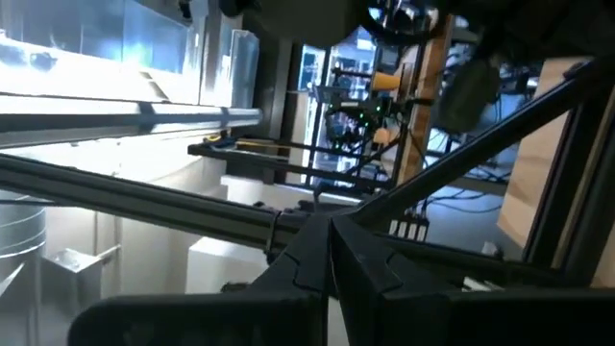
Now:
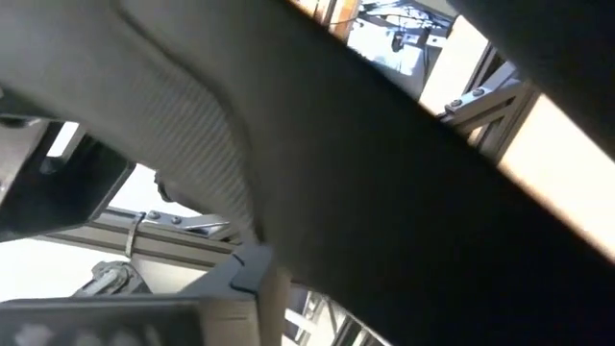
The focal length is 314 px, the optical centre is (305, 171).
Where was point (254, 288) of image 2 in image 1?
on the gripper
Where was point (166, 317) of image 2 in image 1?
on the gripper
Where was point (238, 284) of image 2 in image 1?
on the gripper
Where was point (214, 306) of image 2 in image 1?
on the gripper
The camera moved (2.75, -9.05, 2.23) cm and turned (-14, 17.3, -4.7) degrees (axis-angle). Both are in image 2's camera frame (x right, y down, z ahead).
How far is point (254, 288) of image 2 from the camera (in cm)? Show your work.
In image 1: it moves with the camera, so can't triangulate
Depth ≈ 5.9 cm
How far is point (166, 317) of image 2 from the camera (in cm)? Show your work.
In image 1: it moves with the camera, so can't triangulate
Depth ≈ 3.4 cm
